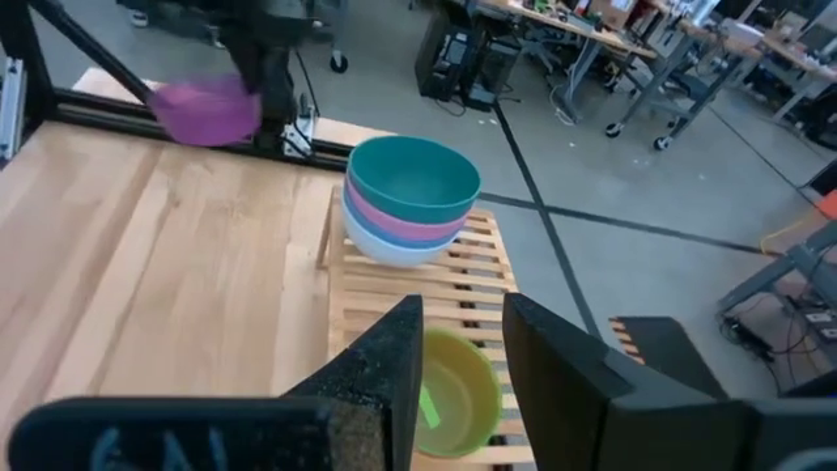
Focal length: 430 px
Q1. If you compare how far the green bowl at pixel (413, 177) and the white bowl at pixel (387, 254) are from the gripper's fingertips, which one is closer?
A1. The white bowl

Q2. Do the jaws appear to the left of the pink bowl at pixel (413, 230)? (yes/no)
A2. No

